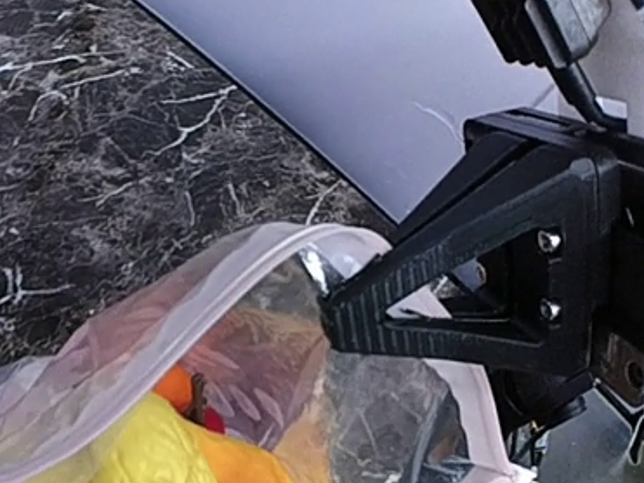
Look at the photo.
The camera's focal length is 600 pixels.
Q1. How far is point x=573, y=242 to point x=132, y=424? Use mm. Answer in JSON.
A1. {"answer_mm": 155}

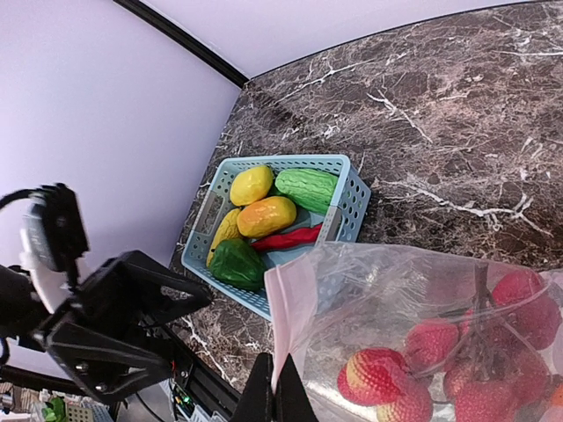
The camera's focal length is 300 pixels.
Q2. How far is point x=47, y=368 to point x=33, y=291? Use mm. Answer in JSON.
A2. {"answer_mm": 619}

